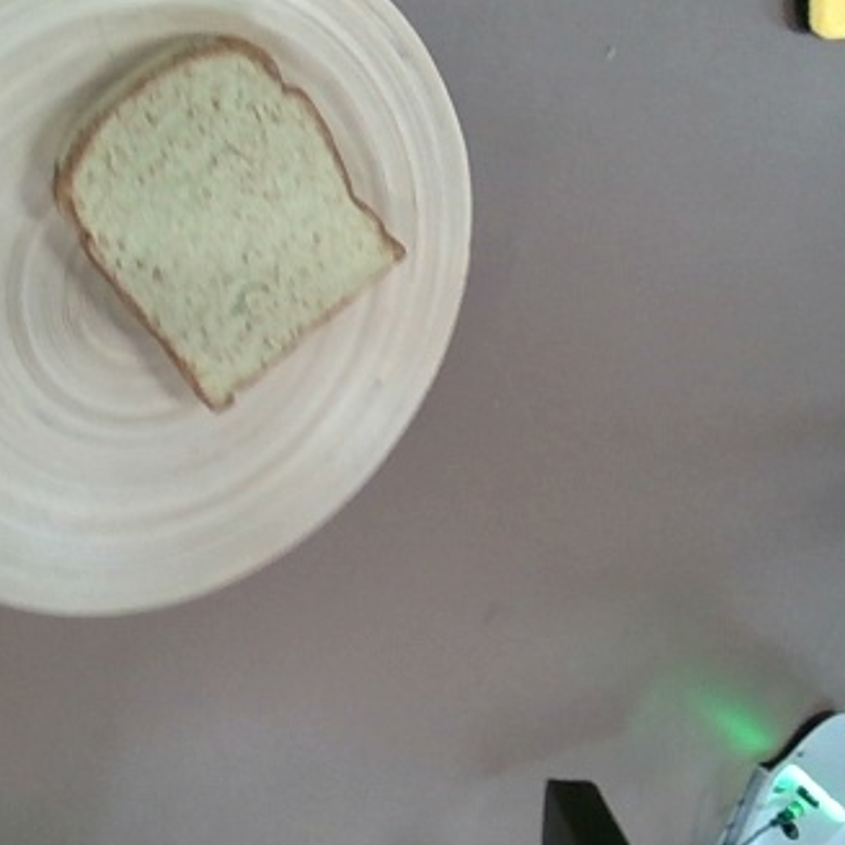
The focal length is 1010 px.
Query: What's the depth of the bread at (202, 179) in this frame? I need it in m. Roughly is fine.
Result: 0.40
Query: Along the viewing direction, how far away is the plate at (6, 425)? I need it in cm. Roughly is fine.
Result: 43
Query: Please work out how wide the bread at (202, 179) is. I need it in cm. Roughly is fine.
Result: 11
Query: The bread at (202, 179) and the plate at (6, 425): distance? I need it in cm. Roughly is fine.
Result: 13
